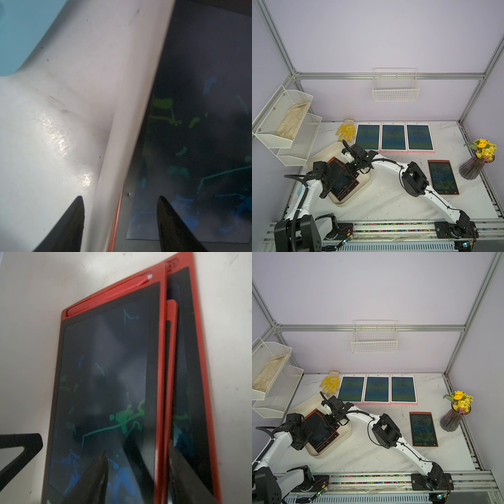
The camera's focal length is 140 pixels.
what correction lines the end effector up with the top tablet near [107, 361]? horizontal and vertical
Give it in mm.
27 left, 42 up
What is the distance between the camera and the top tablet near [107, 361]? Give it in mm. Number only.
128
